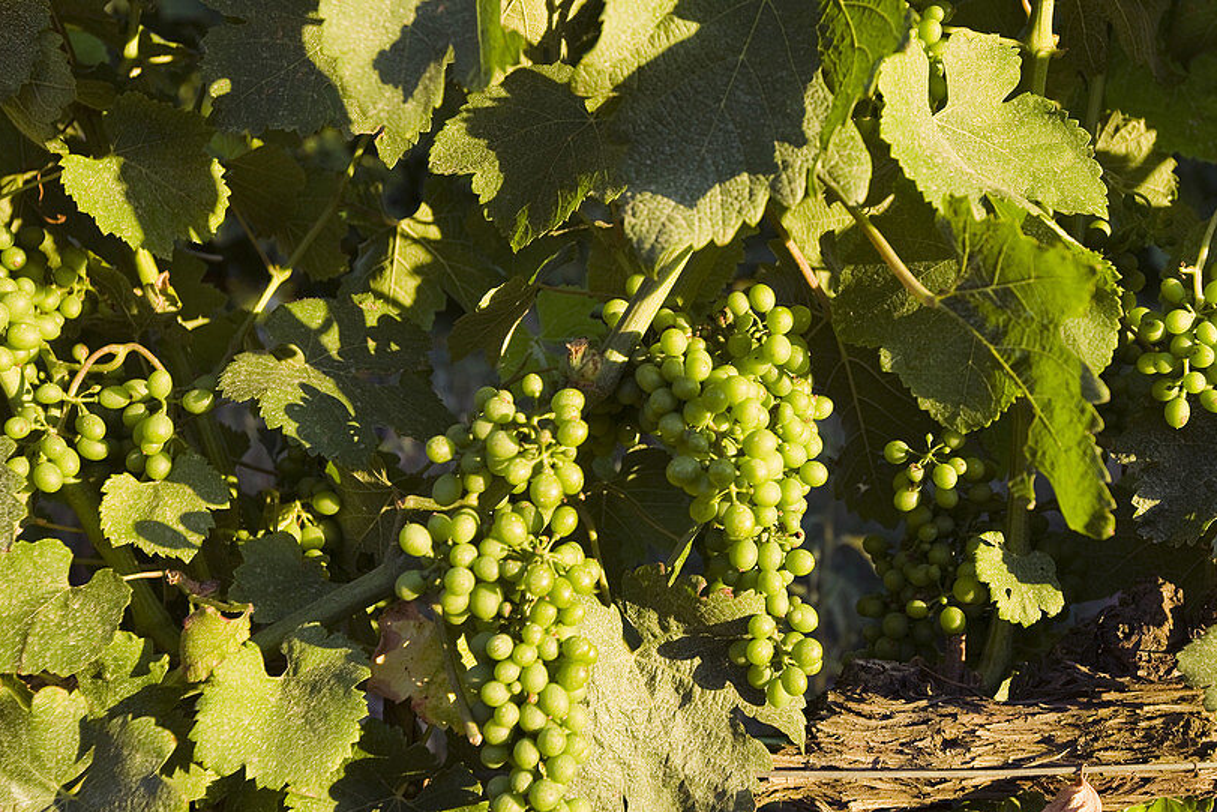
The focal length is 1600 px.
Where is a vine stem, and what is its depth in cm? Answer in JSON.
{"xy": [1036, 769], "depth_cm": 76.0}
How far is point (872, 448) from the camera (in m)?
0.813
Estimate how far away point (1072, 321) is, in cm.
65.6
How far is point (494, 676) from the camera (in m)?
0.660
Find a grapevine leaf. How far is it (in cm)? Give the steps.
Location: (995, 338)
Opposite edges: (880, 222), (1111, 500)
Size in pixels = sqrt((1111 - 880)^2 + (500 - 222)^2) = 361 px
Actual size: about 15.1 cm
Distance from the camera = focal length * actual size / size in pixels = 1600 * 15.1 / 361 = 66.9 cm
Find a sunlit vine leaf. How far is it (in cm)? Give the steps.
Location: (985, 131)
Opposite edges: (883, 72), (1106, 200)
Size in pixels = sqrt((1106 - 883)^2 + (200 - 72)^2) = 257 px
Actual size: about 10.5 cm
Distance from the camera = focal length * actual size / size in pixels = 1600 * 10.5 / 257 = 65.4 cm
